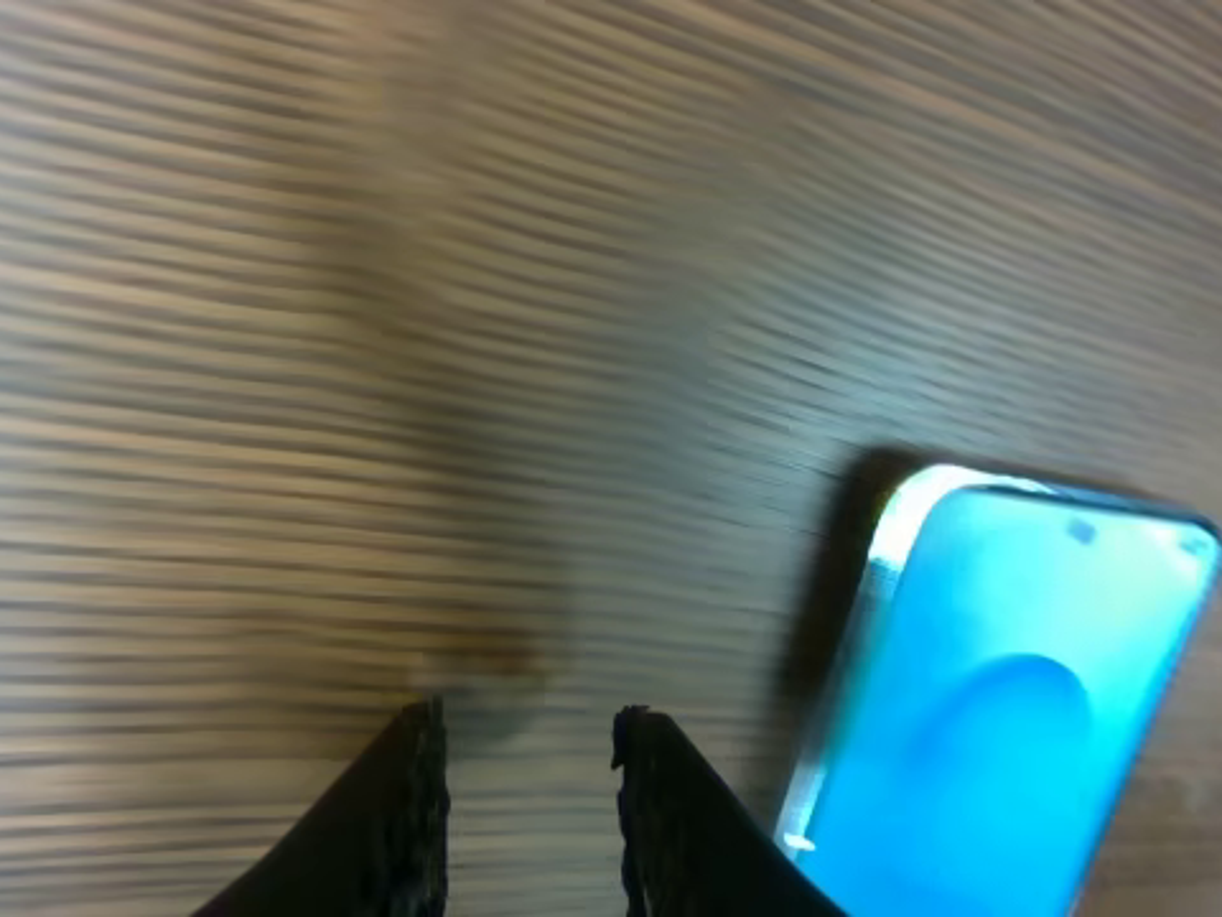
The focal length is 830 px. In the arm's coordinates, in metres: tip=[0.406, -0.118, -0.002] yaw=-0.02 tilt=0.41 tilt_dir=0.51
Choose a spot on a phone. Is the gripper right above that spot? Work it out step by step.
Phone: pixel (1039, 582)
Spot straight below the gripper: (509, 706)
Gap right in the picture ≈ 0.078 m
Gap up in the picture ≈ 0.010 m
Picture right, in the arm's axes = (cos(yaw), sin(yaw)) = (cos(-0.02), sin(-0.02)) = (1.000, -0.020)
Picture up, in the arm's axes = (-sin(yaw), cos(yaw)) = (0.020, 1.000)
Move = gap right * picture right + gap up * picture up = 0.078 * (1.000, -0.020) + 0.010 * (0.020, 1.000) = (0.078, 0.008) m
Target = tip + move = (0.406, -0.118) + (0.078, 0.008) = (0.484, -0.110) m
Distance to move = sqrt(0.078^2 + 0.008^2) = 0.078 m
Lined up (within 0.02 m)? 0.078 >= 0.02, so no
